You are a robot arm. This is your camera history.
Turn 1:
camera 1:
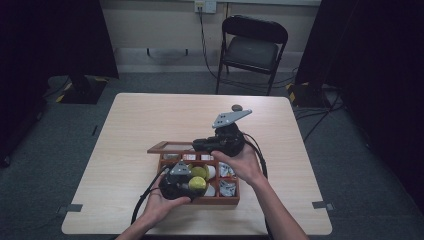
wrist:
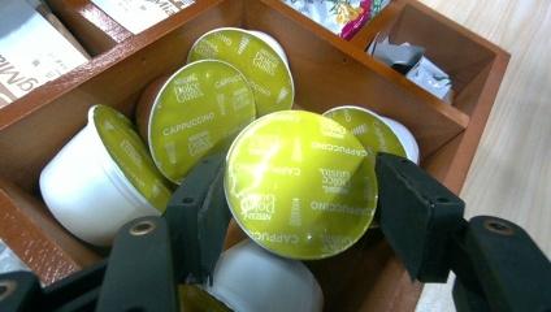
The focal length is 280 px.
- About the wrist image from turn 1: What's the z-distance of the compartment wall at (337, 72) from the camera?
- ~13.3 cm
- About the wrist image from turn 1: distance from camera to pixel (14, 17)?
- ~11.4 cm
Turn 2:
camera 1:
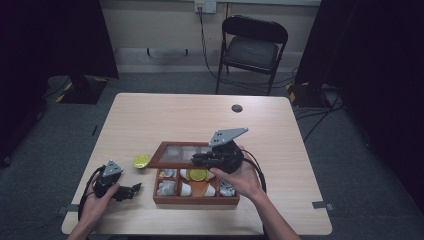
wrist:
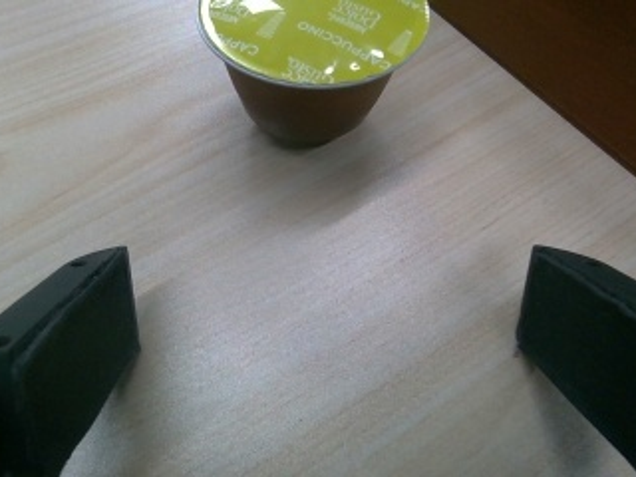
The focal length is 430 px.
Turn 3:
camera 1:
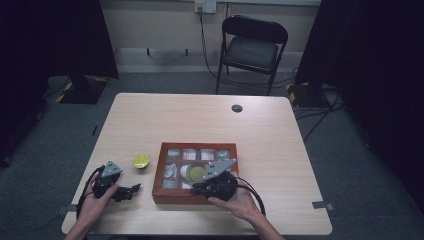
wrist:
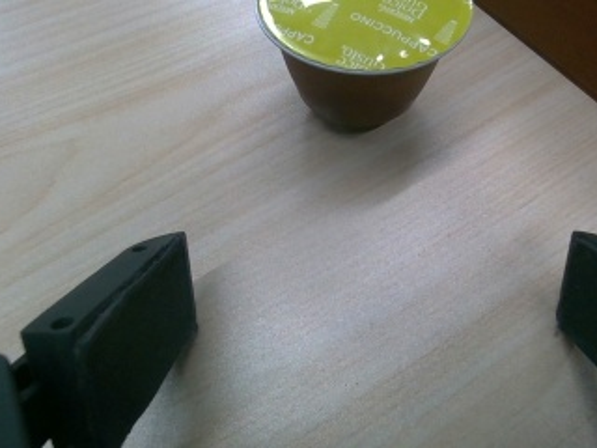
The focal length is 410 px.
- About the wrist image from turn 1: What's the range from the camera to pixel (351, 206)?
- ~8.5 cm
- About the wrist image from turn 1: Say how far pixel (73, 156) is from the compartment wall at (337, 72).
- ~11.1 cm
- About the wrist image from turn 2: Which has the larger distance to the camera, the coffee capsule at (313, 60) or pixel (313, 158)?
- pixel (313, 158)
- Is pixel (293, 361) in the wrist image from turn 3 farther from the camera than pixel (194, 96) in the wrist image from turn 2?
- no
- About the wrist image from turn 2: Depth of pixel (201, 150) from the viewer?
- ~12.8 cm
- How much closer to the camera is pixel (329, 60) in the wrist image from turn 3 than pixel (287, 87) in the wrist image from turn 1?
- 2.9 cm
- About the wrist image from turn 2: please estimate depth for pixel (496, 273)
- ~11.7 cm
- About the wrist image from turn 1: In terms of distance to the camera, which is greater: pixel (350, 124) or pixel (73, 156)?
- pixel (350, 124)
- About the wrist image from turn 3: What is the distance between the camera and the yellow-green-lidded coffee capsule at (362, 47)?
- ~9.8 cm
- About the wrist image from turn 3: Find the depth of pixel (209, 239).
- ~11.7 cm
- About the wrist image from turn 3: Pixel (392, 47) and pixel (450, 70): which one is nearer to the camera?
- pixel (392, 47)
